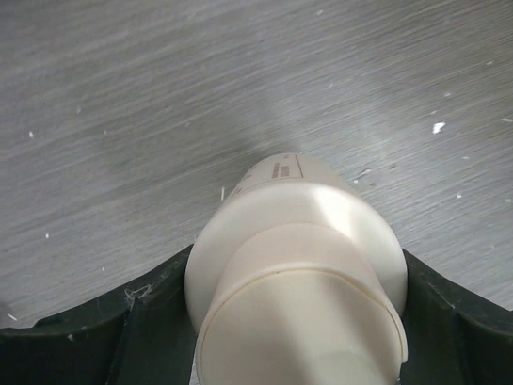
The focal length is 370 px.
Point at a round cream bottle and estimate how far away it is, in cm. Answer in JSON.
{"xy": [296, 305], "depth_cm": 8.5}
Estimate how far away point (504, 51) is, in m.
0.30
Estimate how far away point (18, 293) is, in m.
0.27
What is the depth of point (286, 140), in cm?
28.6
